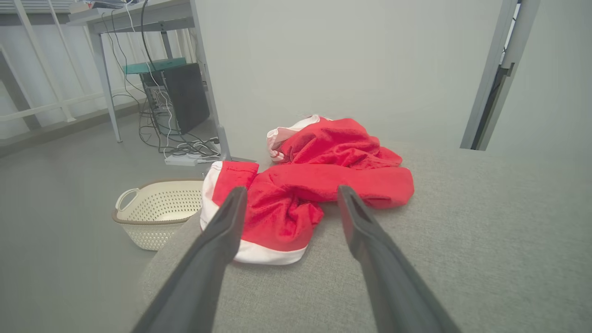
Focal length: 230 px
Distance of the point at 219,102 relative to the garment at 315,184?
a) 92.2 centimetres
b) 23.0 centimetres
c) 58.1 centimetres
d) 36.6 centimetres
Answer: a) 92.2 centimetres
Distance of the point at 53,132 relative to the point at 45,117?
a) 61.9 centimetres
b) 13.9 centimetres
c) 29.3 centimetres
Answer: b) 13.9 centimetres
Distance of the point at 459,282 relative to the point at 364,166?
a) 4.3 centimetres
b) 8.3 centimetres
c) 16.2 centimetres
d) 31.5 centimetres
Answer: c) 16.2 centimetres
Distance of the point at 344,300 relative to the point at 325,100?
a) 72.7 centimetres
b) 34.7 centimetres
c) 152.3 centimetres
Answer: a) 72.7 centimetres
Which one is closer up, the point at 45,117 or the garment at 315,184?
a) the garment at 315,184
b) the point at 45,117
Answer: a) the garment at 315,184
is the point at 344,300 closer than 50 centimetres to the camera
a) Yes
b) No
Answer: a) Yes
